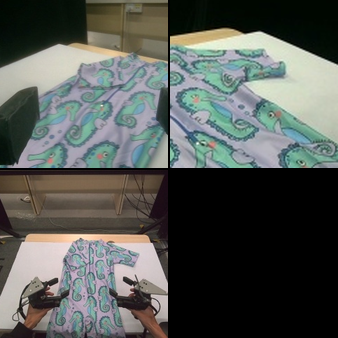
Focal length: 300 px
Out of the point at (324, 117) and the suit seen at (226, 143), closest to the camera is the suit seen at (226, 143).
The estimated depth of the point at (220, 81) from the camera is 17 in.
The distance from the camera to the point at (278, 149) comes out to 13 in.
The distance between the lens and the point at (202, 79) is 17 in.
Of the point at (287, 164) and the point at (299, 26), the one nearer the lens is the point at (287, 164).
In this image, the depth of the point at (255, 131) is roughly 13 in.
